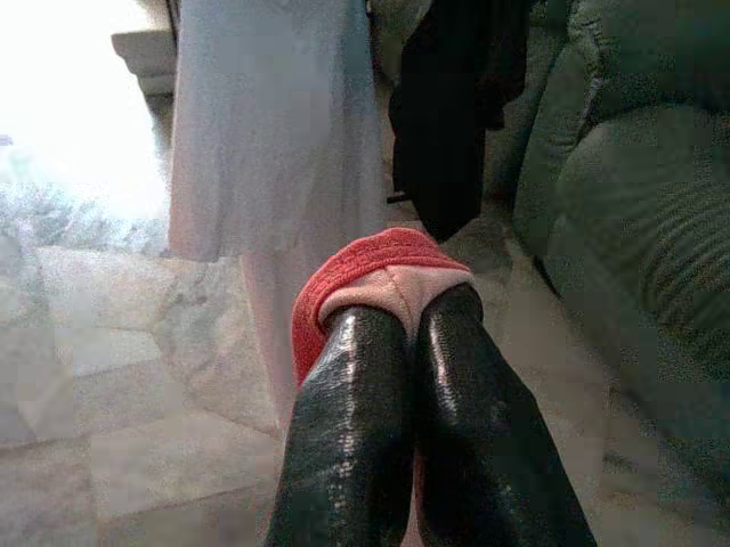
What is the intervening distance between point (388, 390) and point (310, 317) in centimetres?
2.9

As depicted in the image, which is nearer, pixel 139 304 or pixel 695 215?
pixel 695 215

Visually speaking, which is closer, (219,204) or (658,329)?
(219,204)

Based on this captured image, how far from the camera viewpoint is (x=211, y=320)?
2.926 feet

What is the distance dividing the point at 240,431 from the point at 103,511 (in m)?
0.21

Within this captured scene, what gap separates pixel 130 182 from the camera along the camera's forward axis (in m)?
1.14

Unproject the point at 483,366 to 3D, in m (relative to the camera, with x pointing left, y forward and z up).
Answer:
(-0.016, 0.065, -0.013)

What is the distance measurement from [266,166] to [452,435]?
36.6cm

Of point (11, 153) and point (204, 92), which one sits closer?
point (204, 92)

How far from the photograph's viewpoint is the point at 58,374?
79.3 cm

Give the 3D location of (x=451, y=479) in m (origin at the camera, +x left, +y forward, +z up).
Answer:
(-0.011, 0.059, -0.026)

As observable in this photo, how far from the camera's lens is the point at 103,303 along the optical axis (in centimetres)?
89.3

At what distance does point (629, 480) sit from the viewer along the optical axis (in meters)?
0.81

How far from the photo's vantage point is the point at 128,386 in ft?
2.60

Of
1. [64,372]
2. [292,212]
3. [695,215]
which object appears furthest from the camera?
[64,372]

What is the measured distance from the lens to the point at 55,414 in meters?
0.75

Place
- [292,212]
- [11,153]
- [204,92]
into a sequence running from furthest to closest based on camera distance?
[11,153] > [292,212] > [204,92]

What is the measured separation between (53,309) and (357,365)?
1011 mm

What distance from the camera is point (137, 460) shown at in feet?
2.33

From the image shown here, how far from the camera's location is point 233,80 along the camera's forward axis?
1.128ft

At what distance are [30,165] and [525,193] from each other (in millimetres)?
1195

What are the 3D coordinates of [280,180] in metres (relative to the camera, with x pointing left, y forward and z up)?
(0.078, 0.408, 0.083)

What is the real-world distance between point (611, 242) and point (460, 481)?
746 millimetres
